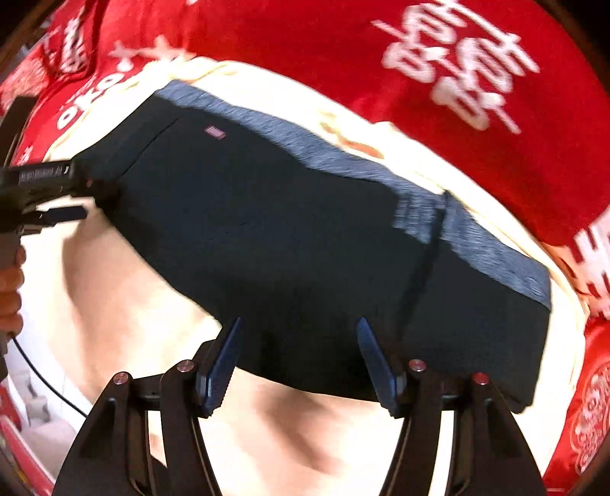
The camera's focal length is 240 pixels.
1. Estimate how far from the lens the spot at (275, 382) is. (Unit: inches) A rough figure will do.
5 inches
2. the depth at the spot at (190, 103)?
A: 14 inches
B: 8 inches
B
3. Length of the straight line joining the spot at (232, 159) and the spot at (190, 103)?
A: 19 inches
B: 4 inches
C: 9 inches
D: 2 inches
B
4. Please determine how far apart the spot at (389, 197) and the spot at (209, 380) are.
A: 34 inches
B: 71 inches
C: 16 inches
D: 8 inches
D
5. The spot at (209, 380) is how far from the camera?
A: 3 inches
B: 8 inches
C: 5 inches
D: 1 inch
A
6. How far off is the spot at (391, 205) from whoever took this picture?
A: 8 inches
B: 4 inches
A
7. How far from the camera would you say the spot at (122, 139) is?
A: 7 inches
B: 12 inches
A
